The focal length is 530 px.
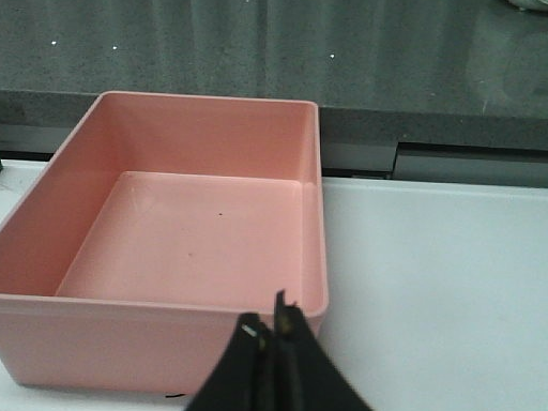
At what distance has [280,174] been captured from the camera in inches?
24.65

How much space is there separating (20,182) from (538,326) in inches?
21.91

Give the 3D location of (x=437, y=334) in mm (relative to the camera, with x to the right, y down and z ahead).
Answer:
(138, 109, 451)

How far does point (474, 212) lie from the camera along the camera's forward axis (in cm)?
59.7

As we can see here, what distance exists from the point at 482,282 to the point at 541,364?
0.313 feet

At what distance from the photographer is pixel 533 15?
92.4 centimetres

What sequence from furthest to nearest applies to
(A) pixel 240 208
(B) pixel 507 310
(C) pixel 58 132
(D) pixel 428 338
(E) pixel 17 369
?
(C) pixel 58 132
(A) pixel 240 208
(B) pixel 507 310
(D) pixel 428 338
(E) pixel 17 369

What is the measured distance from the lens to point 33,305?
1.089 feet

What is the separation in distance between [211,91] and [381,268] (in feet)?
0.931

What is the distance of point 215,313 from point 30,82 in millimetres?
429

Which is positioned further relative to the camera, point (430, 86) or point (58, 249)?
point (430, 86)

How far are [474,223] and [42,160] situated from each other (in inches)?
20.41

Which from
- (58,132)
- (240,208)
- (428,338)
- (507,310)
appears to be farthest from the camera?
(58,132)

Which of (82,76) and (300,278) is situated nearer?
(300,278)

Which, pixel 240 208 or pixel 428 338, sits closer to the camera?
pixel 428 338

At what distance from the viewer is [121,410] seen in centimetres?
38.0

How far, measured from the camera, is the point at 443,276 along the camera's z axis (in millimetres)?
510

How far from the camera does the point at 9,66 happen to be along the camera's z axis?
2.121 feet

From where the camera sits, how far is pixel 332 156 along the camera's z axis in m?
0.644

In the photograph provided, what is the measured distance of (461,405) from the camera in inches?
15.63

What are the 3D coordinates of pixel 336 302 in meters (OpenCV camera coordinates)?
(0.056, 0.087, 0.476)

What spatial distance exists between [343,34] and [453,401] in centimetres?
57.8

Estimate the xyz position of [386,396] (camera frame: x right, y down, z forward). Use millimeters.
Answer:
(85, 143, 399)
